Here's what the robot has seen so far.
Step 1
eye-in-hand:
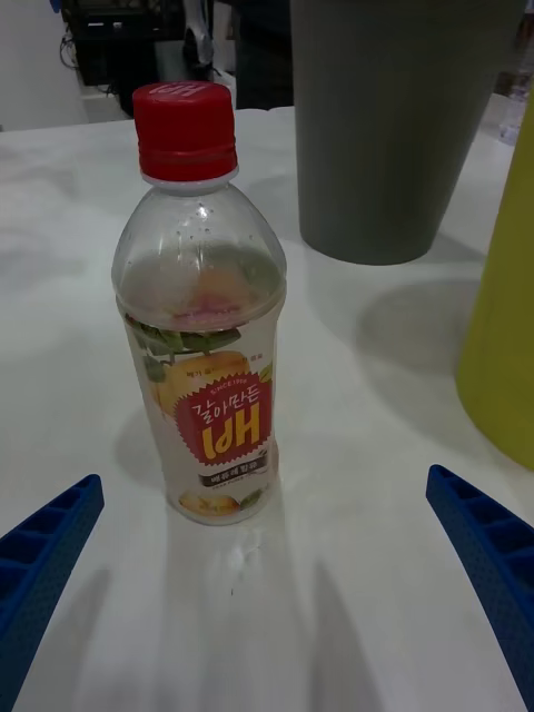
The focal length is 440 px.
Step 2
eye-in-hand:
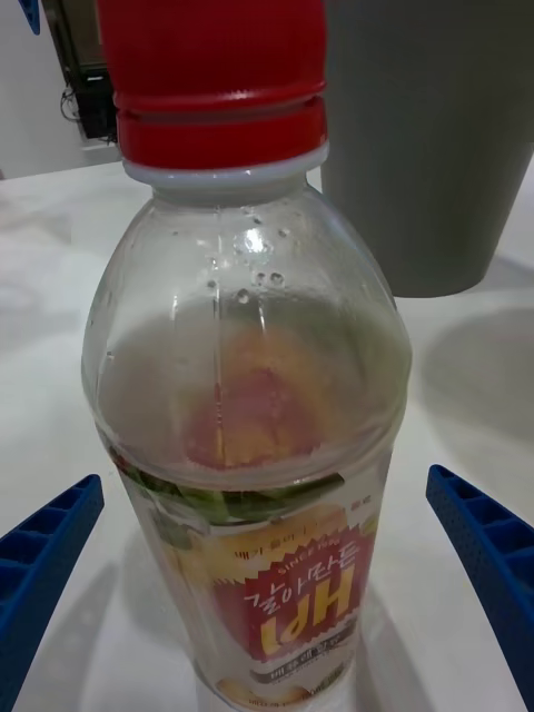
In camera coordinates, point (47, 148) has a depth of 2299 millimeters.
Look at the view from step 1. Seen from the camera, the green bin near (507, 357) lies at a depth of 256 millimeters.
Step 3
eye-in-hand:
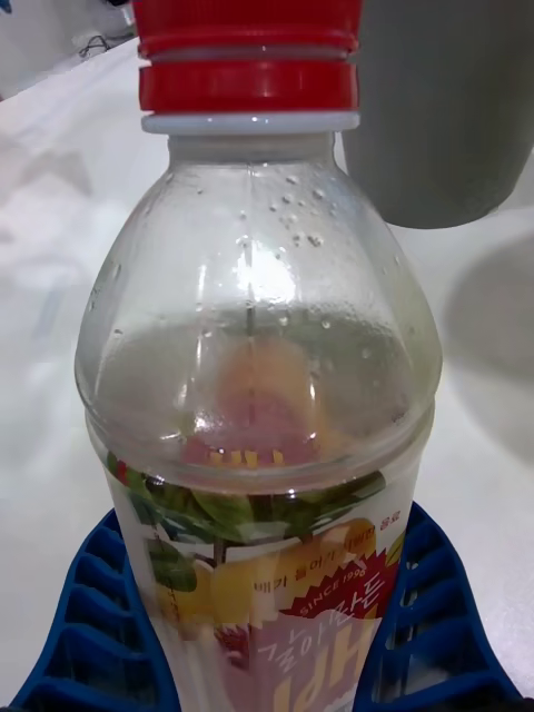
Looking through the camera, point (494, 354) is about 319 millimeters away.
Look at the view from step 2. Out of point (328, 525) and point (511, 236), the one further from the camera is point (511, 236).
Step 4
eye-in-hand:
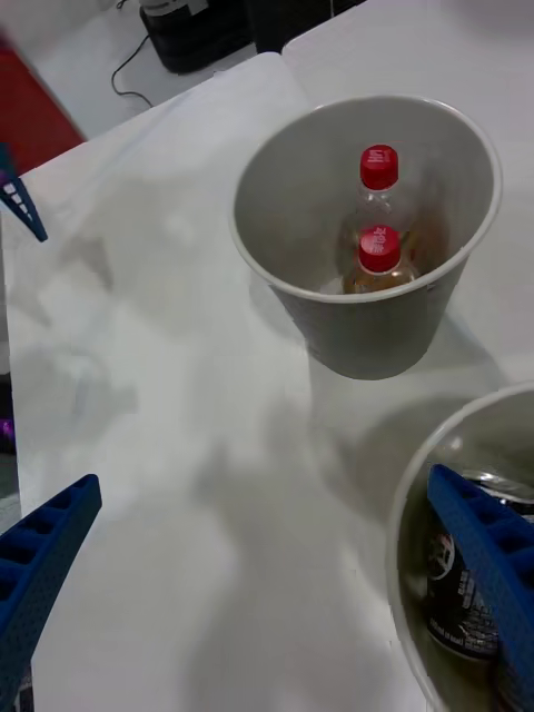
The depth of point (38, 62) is 2588 millimeters.
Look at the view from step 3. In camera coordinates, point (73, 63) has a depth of 2618 millimeters.
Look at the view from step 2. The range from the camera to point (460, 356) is 319 millimeters.
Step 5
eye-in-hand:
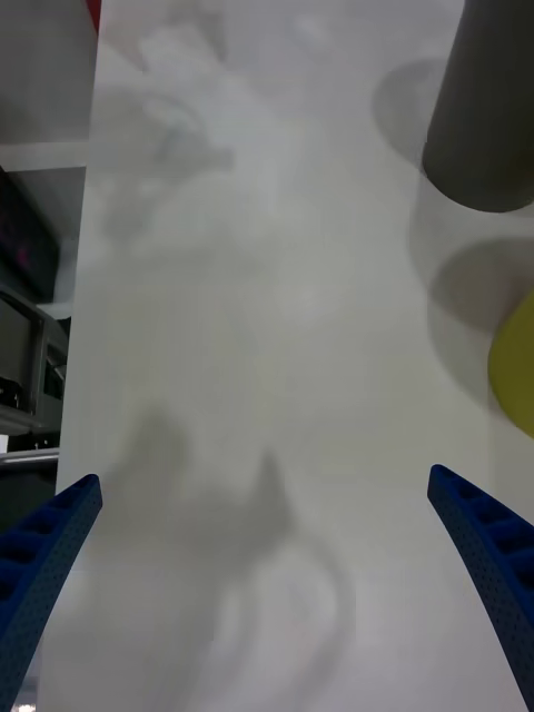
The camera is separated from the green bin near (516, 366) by 386 millimeters.
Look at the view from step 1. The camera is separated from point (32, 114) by 2297 millimeters.
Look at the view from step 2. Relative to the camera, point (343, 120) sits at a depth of 319 millimeters.
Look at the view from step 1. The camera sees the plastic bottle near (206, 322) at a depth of 151 millimeters.
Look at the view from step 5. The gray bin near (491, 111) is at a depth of 412 millimeters.
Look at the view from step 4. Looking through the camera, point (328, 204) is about 464 millimeters away.
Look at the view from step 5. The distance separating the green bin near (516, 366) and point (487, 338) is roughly 74 millimeters.
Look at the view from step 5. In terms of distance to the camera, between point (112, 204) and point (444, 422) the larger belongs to point (112, 204).
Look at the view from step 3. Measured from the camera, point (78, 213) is 520 millimeters away.
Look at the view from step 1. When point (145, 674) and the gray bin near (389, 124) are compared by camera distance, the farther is the gray bin near (389, 124).
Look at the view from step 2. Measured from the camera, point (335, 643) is 137 millimeters away.
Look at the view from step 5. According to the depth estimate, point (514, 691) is 339 millimeters from the camera.
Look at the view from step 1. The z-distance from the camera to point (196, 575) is 226 millimeters.
